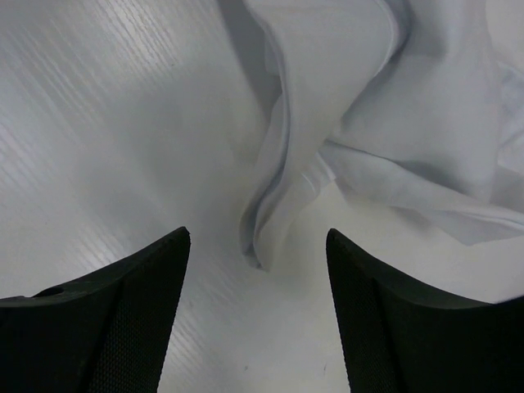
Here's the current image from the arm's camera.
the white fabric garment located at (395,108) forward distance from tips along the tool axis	5.7 centimetres
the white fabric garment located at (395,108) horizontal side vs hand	right
